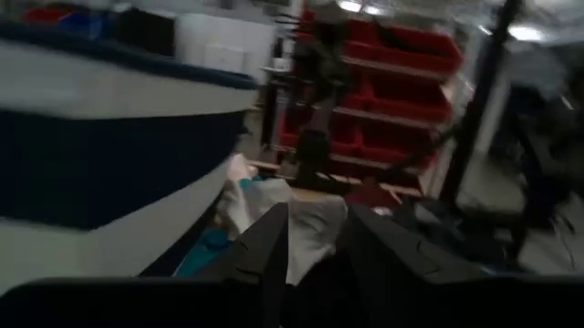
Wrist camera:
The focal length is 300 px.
[request] What's the depth of the spot at (370, 64) in this frame? [meters] Answer in JSON.
[reply] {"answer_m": 2.00}
[request] Of the two, the spot at (389, 66) and the spot at (467, 157), which is closest to the camera? Answer in JSON.
[reply] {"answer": "spot at (467, 157)"}
[request] Please report the distance between the lens and the spot at (464, 83). [meters] Answer in JSON.
[reply] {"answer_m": 2.05}
